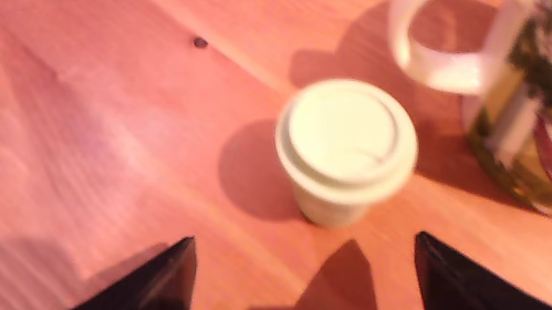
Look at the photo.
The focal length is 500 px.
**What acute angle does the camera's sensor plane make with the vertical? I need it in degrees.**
63

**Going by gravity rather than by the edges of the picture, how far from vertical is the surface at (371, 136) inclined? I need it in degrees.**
89

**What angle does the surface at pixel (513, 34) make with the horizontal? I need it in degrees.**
84

